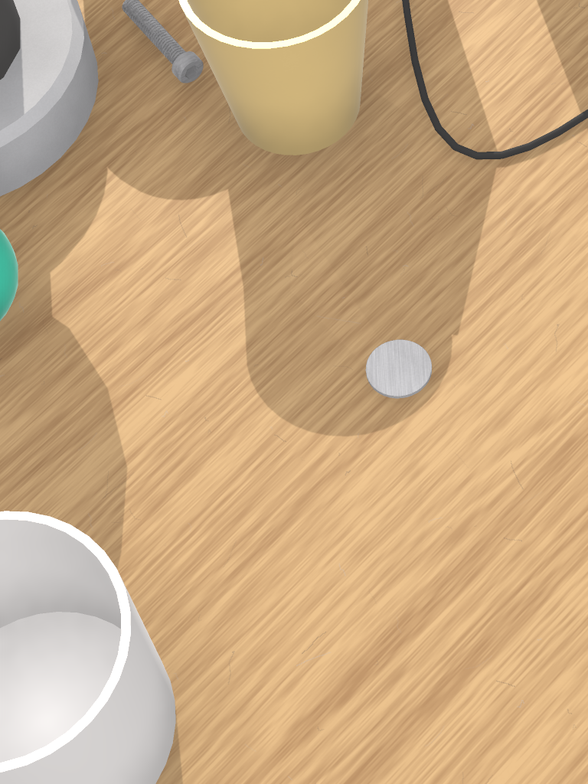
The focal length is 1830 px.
the bolt located at (x=164, y=42) distance from viewpoint:
77 cm
point (x=86, y=751) or the coin located at (x=399, y=368) nearer camera:
point (x=86, y=751)
depth to point (x=463, y=486):
65 cm
point (x=340, y=382) z distance from camera:
68 cm
point (x=40, y=745) depth:
62 cm
estimated 3D distance, the bolt located at (x=164, y=42) to the coin located at (x=399, y=368):
19 cm
depth of point (x=384, y=434):
67 cm
